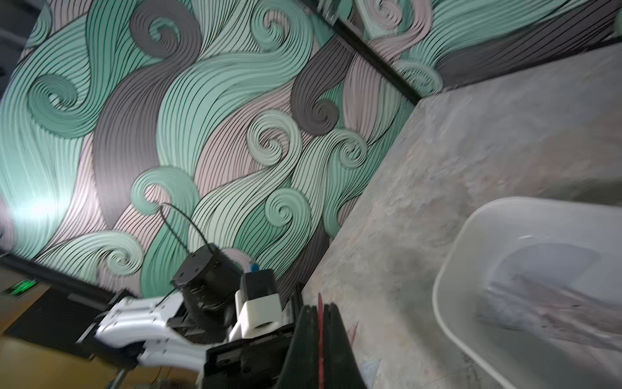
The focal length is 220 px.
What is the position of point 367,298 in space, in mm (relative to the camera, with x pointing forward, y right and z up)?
(470, 110, -213)

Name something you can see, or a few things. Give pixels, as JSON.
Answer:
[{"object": "box", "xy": [447, 269]}]

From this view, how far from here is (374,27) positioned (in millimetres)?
613

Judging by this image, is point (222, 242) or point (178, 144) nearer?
point (178, 144)

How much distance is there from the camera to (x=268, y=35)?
24.95 inches

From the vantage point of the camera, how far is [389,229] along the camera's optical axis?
514 mm

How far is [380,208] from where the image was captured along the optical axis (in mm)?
593

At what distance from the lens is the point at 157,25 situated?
0.586 metres

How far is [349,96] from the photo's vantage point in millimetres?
706

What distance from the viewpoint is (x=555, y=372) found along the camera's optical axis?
20.0 cm

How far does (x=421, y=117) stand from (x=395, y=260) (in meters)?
0.405

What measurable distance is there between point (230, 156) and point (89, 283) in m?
0.597

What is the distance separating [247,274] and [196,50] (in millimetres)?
658

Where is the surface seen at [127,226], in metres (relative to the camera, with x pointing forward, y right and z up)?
(0.681, -0.592, -0.101)

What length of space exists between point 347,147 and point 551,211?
0.548m

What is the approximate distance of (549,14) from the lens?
347 mm

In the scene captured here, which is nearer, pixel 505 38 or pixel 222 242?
pixel 505 38
